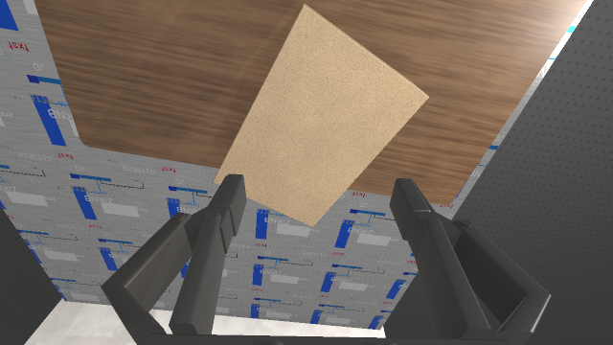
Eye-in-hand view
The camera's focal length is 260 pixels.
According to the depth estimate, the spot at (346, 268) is 59 cm from the camera.
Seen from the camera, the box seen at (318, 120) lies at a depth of 32 cm.
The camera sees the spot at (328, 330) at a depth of 73 cm.
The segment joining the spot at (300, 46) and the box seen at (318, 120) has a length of 9 cm.
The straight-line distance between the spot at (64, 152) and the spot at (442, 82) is 60 cm.
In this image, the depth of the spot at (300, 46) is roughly 28 cm.
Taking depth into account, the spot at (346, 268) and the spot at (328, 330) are 26 cm apart.
